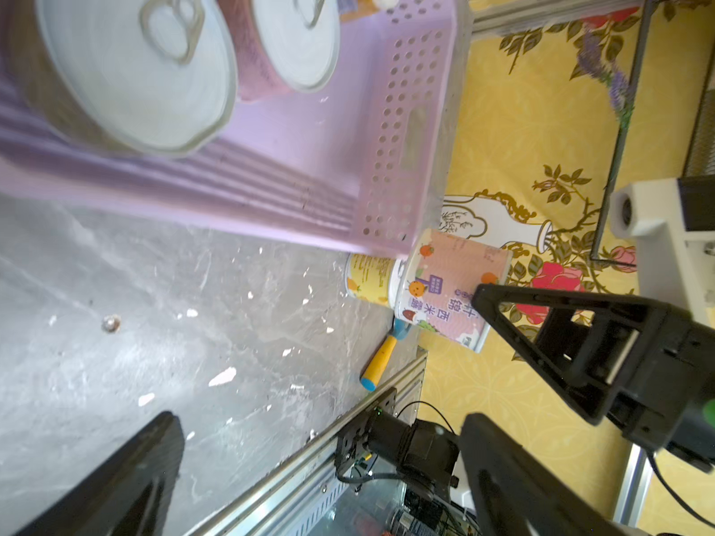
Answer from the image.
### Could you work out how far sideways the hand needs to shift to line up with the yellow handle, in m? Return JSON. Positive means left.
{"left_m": -0.083}

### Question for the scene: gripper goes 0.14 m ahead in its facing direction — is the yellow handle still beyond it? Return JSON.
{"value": true}

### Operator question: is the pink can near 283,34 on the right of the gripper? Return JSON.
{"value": false}

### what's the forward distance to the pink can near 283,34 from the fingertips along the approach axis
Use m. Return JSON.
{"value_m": 0.146}

